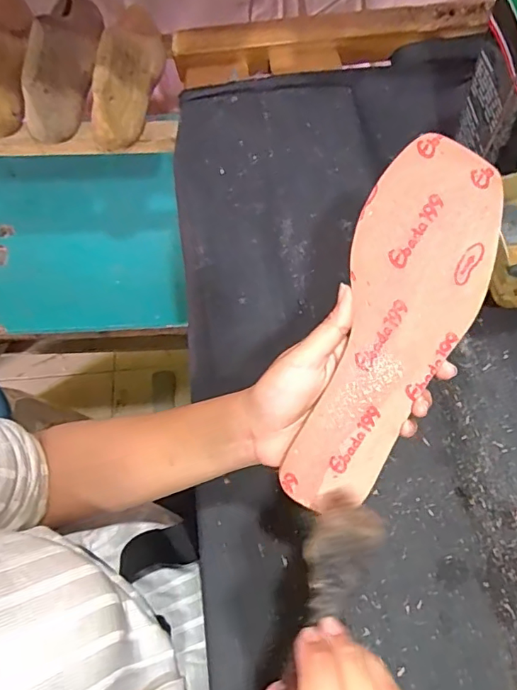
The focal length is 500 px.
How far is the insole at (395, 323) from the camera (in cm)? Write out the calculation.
Edges: (435, 133), (318, 510)
Real size ≈ 24.5 cm
Size in pixels = √((435 - 318)² + (510 - 133)²) = 395 px
Depth = focal length × real size / size in pixels = 500 × 24.5 / 395 = 31.0 cm
